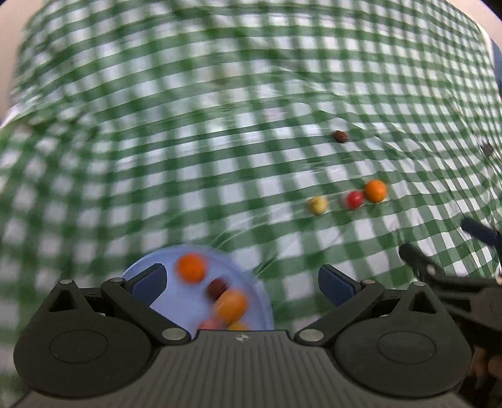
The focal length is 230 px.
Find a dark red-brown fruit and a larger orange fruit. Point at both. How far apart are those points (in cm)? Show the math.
Dark red-brown fruit: at (217, 289), depth: about 25.4 cm
Larger orange fruit: at (231, 306), depth: about 23.5 cm
Difference across the image: about 2.1 cm
Depth difference = 25.4 - 23.5 = 1.9 cm
Total distance = sqrt(difference across the image^2 + depth difference^2) = sqrt(2.1^2 + 1.9^2) = 2.8 cm
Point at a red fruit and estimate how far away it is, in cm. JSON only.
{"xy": [355, 199], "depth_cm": 31.8}
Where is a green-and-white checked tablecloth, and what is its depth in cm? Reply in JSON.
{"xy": [188, 141], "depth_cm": 42.2}
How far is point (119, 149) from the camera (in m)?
0.414
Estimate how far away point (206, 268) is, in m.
0.270
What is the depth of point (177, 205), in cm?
34.4
